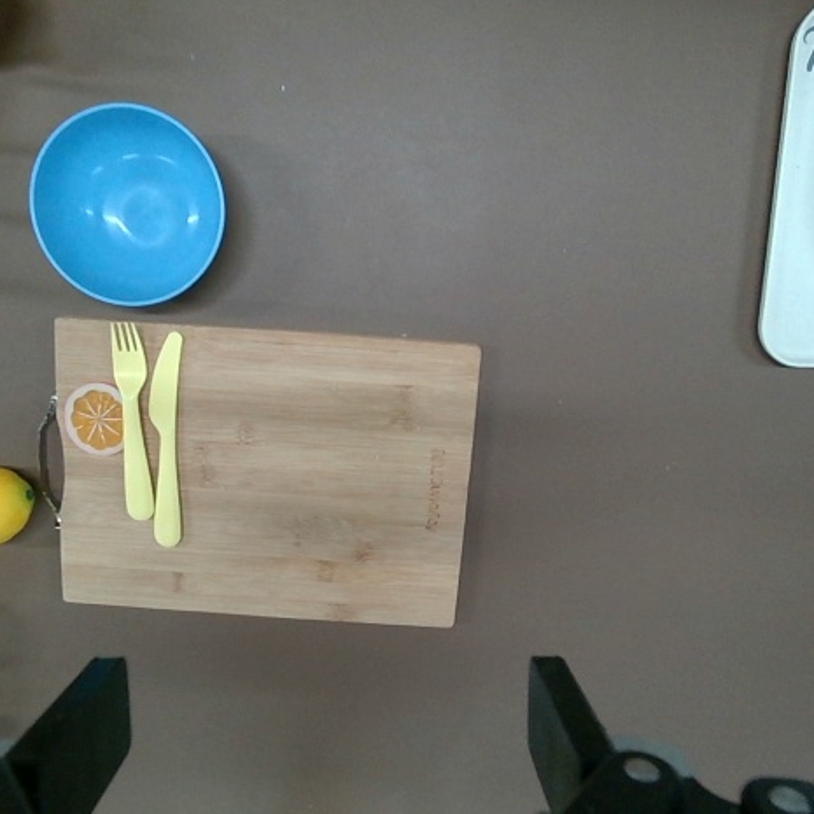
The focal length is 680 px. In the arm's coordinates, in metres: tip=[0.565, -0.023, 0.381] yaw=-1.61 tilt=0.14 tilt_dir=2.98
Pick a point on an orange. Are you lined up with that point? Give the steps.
Orange: pixel (93, 408)
Going straight down, the gripper lands at: (367, 385)
Offset right in the image ~ -0.215 m
Offset up in the image ~ -0.012 m
Image right, in the arm's axes = (cos(yaw), sin(yaw)) = (cos(-1.61), sin(-1.61)) = (-0.039, -0.999)
Image up, in the arm's axes = (-sin(yaw), cos(yaw)) = (0.999, -0.039)
Move = offset right * image right + offset up * image up = -0.215 * (-0.039, -0.999) + (-0.012) * (0.999, -0.039) = (-0.004, 0.215) m
New position = tip + move = (0.565, -0.023) + (-0.004, 0.215) = (0.561, 0.192) m
Distance to move = sqrt((-0.004)**2 + 0.215**2) = 0.215 m
Lined up (within 0.02 m)? 0.215 >= 0.02, so no
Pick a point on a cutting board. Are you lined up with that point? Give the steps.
Cutting board: pixel (326, 443)
Going straight down, the gripper lands at: (367, 385)
Offset right in the image ~ -0.033 m
Offset up in the image ~ -0.045 m
Image right, in the arm's axes = (cos(yaw), sin(yaw)) = (cos(-1.61), sin(-1.61)) = (-0.039, -0.999)
Image up, in the arm's axes = (-sin(yaw), cos(yaw)) = (0.999, -0.039)
Move = offset right * image right + offset up * image up = -0.033 * (-0.039, -0.999) + (-0.045) * (0.999, -0.039) = (-0.044, 0.035) m
New position = tip + move = (0.565, -0.023) + (-0.044, 0.035) = (0.521, 0.012) m
Distance to move = sqrt((-0.044)**2 + 0.035**2) = 0.056 m
Lined up (within 0.02 m)? 0.056 >= 0.02, so no
